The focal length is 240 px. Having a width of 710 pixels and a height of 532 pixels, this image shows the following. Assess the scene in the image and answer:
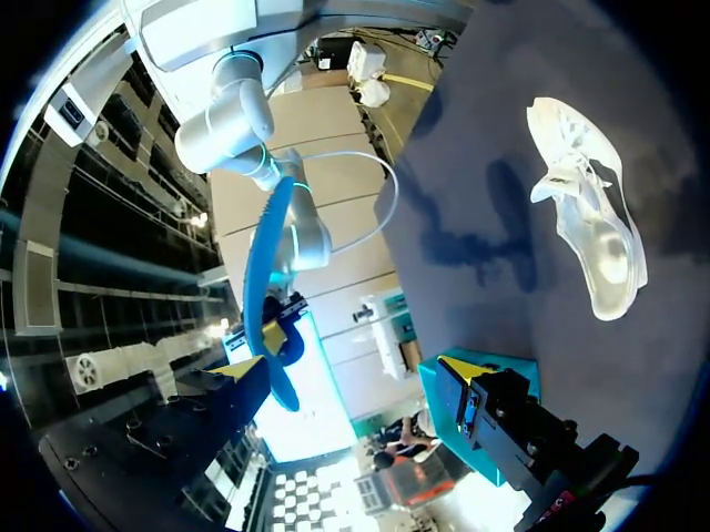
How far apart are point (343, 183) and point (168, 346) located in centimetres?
480.7

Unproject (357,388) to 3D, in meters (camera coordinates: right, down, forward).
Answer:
(0.052, 1.283, 2.350)

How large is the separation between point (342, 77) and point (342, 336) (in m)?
3.05

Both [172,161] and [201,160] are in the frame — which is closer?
[201,160]

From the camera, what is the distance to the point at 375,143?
236.1 centimetres

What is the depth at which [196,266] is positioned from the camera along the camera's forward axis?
540.9 cm

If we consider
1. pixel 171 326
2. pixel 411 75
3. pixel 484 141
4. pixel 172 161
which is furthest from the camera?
pixel 172 161

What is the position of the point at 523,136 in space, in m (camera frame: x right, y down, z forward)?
(0.276, -0.219, 0.258)

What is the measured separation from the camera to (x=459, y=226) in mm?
521

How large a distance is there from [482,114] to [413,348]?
1.82 meters

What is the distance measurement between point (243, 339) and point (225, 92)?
429 mm

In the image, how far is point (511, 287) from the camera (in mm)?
400

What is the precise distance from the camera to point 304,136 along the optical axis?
2203 mm

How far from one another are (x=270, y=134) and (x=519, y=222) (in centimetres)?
47.2

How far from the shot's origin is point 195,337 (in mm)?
4801

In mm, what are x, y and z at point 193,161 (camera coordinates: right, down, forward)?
(-281, -195, 310)

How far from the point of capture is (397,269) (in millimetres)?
1004

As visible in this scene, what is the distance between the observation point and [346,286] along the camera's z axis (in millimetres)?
2308

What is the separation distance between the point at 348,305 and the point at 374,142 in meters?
1.82

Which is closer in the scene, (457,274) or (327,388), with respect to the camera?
(457,274)

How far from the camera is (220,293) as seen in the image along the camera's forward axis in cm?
588.4

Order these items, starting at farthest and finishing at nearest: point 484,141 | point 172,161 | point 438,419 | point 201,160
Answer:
point 172,161
point 438,419
point 484,141
point 201,160
